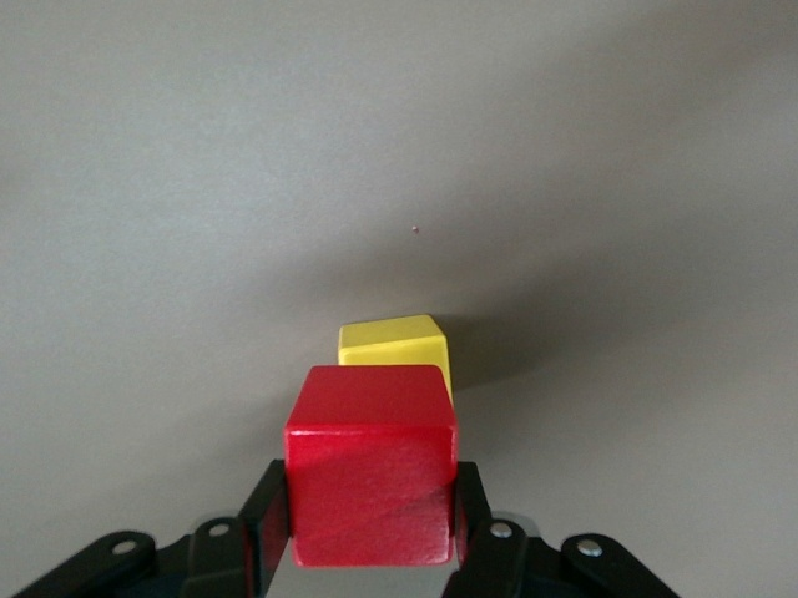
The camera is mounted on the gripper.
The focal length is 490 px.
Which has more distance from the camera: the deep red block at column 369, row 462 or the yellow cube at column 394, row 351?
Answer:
My answer is the yellow cube.
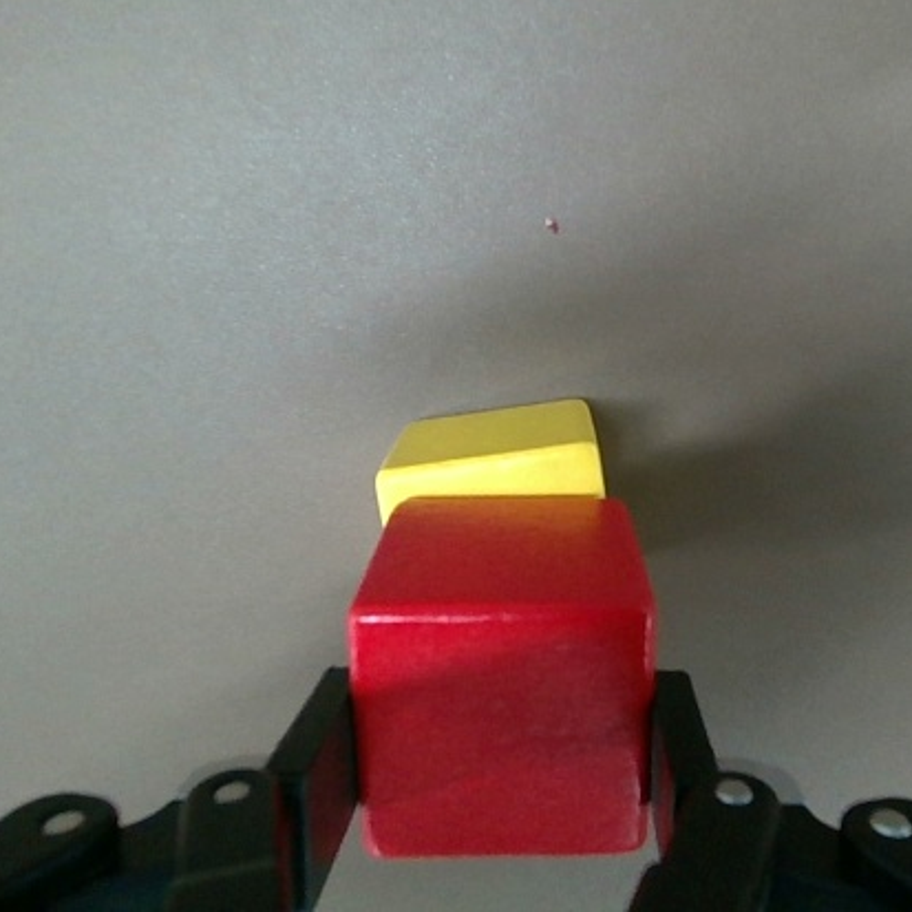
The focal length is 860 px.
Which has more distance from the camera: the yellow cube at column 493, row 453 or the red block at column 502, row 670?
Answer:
My answer is the yellow cube.
